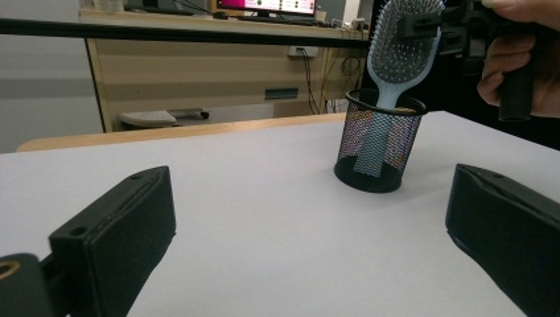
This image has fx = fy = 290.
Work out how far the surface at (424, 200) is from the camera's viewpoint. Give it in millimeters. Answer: 320 mm.
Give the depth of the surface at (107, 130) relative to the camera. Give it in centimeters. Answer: 129.0 cm.
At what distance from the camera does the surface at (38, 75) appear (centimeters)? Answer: 108.5 cm.
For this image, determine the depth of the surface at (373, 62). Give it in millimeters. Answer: 325 mm.
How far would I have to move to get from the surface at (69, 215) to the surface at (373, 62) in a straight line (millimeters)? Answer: 338 mm.
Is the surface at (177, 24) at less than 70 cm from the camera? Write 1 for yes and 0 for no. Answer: 0
